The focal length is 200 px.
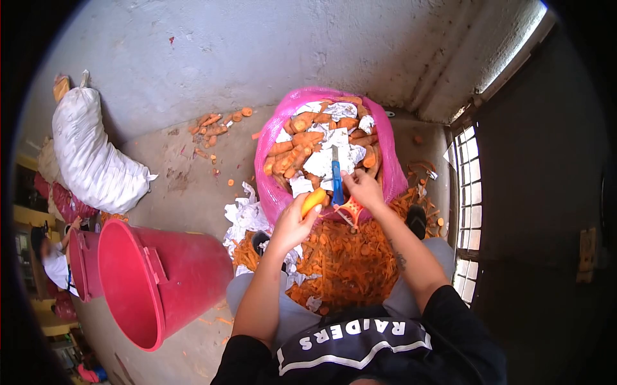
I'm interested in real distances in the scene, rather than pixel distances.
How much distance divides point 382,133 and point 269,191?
0.369 metres

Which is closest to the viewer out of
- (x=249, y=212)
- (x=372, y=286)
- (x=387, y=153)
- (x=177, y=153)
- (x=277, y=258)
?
(x=277, y=258)

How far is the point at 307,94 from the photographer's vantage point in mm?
588

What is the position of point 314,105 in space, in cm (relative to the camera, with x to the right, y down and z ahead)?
(-0.6, -30.1, 56.1)

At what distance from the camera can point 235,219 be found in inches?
33.72

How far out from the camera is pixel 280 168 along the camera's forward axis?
0.564 m

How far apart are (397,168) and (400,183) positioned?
0.148 ft

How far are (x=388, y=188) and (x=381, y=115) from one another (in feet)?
0.841

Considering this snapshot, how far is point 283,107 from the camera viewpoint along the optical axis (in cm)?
58.7

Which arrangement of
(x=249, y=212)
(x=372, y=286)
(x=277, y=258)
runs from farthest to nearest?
1. (x=249, y=212)
2. (x=372, y=286)
3. (x=277, y=258)

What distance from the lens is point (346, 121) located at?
58.0 cm

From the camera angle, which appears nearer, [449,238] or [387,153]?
[387,153]

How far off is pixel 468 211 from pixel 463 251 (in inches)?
7.55

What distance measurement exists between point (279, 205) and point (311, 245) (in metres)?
0.306

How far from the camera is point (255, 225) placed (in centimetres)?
81.4

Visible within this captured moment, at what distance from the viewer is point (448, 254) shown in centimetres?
38.4

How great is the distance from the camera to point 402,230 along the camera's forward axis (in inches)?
14.61

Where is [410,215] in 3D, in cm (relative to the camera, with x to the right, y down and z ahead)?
(41.0, 6.0, 78.5)

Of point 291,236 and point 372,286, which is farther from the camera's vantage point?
point 372,286

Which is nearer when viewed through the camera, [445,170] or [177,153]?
[445,170]

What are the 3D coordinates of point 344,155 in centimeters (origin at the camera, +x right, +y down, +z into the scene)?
(8.4, -13.9, 57.5)

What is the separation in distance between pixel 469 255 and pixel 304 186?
0.737 metres

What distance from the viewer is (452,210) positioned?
0.809 m
